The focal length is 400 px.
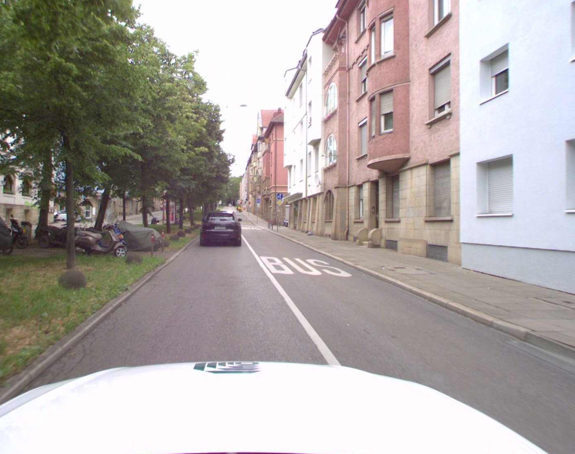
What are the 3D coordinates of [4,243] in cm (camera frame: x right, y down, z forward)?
(-914, 55, 1158)

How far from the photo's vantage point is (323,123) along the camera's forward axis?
27547 millimetres

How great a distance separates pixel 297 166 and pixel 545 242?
2788 centimetres

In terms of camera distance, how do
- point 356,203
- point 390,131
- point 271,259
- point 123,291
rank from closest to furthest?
point 123,291
point 271,259
point 390,131
point 356,203

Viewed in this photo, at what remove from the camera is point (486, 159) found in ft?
37.4

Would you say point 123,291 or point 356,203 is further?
point 356,203

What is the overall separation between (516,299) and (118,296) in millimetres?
7168

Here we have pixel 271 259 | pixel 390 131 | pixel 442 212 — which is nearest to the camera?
pixel 271 259

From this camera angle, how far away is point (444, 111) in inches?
575

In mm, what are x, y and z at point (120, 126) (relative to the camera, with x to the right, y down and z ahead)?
(-3615, -2141, 8036)

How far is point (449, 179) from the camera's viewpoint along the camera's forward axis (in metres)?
14.2

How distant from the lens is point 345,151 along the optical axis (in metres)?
24.2

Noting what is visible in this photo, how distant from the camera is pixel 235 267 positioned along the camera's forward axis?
1131 cm

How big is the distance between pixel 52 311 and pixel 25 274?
2.99 meters

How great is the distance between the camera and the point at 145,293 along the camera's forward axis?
7.40 meters

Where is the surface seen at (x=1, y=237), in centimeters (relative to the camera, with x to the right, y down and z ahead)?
(-923, 35, 1154)

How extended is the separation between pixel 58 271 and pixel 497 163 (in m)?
11.2

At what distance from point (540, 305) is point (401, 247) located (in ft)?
30.8

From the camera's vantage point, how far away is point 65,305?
17.7ft

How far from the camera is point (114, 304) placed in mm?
6108

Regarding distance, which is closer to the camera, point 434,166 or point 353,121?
point 434,166

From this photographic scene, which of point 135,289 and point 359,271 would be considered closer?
point 135,289

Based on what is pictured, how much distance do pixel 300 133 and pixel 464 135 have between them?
24.1 meters
